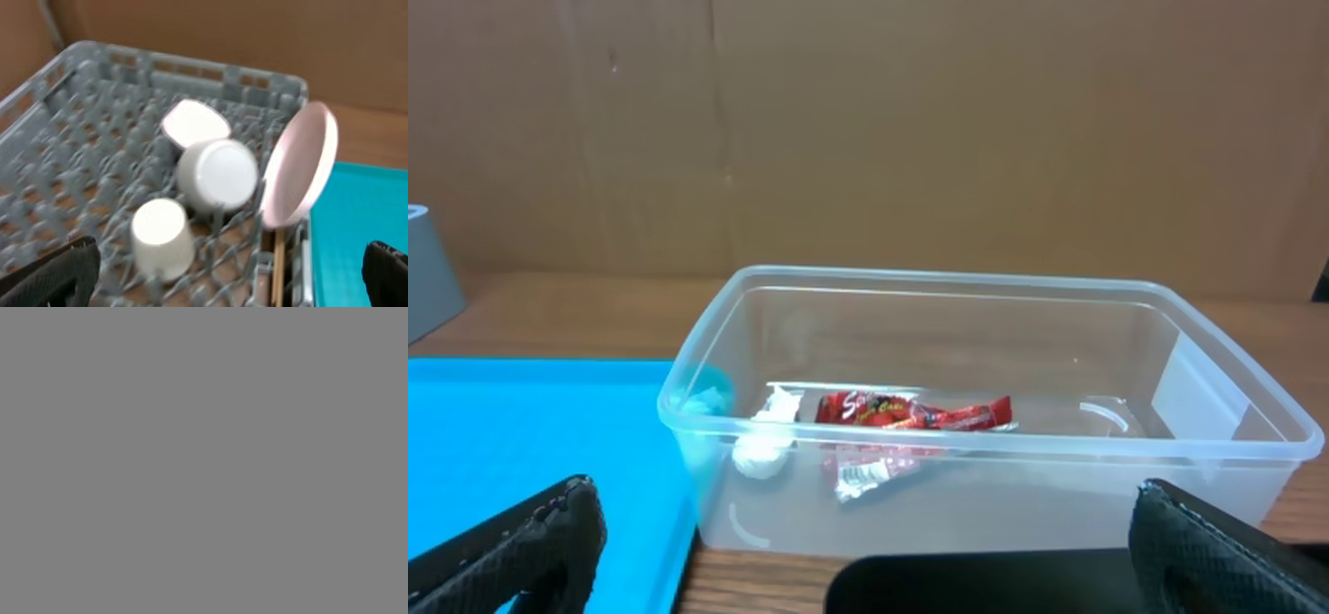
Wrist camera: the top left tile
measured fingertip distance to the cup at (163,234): 8.5 in.
